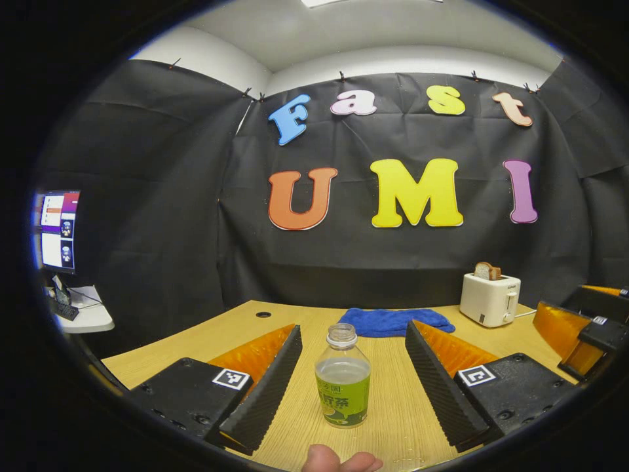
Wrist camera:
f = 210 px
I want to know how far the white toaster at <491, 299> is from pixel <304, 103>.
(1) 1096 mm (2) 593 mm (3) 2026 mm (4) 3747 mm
(1) 1096 mm
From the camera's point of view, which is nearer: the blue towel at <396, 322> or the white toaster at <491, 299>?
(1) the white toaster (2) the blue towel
(1) the white toaster
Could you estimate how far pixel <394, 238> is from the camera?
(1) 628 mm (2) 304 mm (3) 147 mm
(1) 628 mm
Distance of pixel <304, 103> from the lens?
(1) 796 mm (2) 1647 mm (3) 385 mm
(1) 796 mm
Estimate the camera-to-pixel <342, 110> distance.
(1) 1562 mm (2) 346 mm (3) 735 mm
(3) 735 mm
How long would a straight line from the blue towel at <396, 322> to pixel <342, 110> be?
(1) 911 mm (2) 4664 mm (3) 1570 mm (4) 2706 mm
(1) 911 mm
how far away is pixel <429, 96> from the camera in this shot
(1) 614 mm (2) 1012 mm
(1) 614 mm
